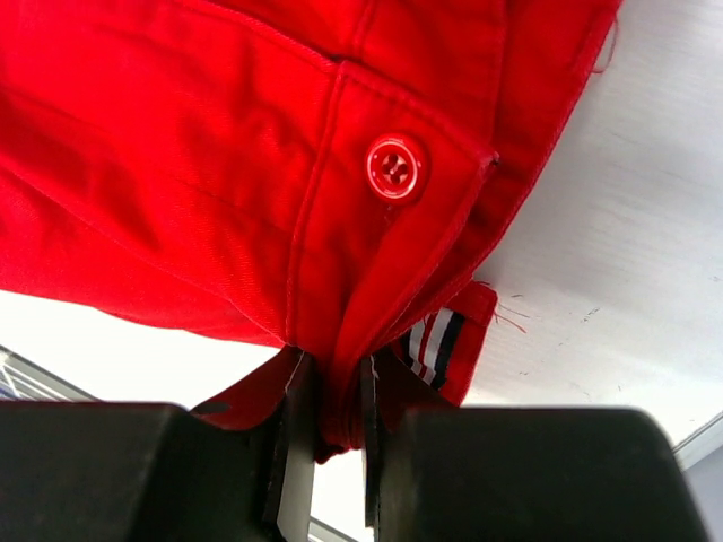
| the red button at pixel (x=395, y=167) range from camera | 11.6 centimeters |
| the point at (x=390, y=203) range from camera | 11.8 centimeters |
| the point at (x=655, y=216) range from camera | 12.3 centimeters |
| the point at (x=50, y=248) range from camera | 17.0 centimeters |
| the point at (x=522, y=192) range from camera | 11.7 centimeters |
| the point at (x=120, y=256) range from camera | 16.5 centimeters |
